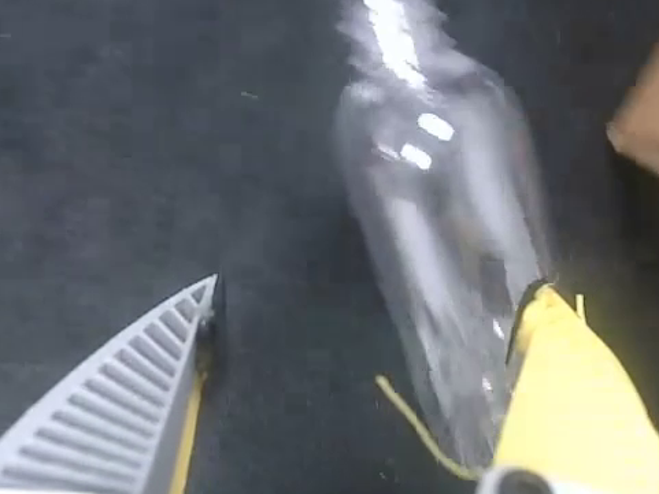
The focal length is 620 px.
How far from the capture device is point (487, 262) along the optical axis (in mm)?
168

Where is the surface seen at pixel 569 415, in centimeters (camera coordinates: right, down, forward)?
(3.5, 2.5, 9.7)

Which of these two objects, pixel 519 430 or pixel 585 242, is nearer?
pixel 519 430

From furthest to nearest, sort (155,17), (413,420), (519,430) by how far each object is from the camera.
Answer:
(413,420) → (155,17) → (519,430)

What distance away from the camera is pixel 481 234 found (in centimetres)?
16.6

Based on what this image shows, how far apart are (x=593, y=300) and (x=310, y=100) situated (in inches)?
3.89

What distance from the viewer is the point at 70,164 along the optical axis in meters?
0.158

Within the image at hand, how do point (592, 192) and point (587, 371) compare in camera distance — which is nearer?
point (587, 371)

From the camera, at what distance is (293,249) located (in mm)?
171

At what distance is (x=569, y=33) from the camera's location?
0.162 meters

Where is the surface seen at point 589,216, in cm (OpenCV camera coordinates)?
(7.2, -0.9, 17.8)

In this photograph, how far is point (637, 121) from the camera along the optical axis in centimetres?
16.8

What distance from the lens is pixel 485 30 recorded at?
15.9 cm

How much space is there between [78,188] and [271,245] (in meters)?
0.053

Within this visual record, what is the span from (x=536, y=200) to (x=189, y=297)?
0.101m

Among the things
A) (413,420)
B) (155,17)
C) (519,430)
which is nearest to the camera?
(519,430)

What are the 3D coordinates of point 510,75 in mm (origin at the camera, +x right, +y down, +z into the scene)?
(47, -45, 164)

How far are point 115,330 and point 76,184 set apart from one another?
42mm

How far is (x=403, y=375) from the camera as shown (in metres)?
0.185

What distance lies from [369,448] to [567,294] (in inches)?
2.86

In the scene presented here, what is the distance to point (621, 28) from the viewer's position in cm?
16.3

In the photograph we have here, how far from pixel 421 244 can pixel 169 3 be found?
3.54 inches

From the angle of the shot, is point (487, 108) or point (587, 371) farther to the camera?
point (487, 108)
